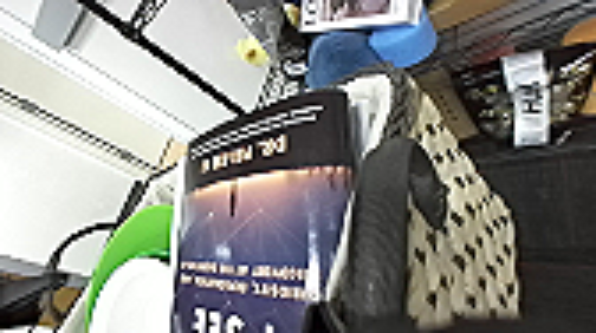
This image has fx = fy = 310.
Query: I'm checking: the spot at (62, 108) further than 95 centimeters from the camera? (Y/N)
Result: Y
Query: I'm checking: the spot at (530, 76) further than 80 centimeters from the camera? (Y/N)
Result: N
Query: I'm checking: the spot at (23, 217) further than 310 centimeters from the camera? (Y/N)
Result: N
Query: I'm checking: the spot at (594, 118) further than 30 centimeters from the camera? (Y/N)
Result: Y
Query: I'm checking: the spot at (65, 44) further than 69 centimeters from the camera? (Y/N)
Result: Y
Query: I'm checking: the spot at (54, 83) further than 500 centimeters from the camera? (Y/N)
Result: N
